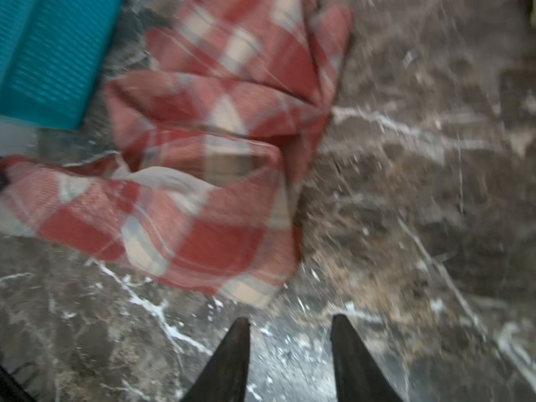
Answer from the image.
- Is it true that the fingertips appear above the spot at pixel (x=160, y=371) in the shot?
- Yes.
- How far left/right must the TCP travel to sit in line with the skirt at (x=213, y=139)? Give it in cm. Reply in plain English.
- The lateral move that lines the hand up with the skirt at (x=213, y=139) is 6.3 cm left.
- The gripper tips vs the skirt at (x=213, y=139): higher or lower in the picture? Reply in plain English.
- The gripper tips are lower in the picture.
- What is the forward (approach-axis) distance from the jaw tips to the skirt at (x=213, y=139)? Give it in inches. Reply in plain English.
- The gripper's remaining advance to be level with the skirt at (x=213, y=139) is 5.2 in.
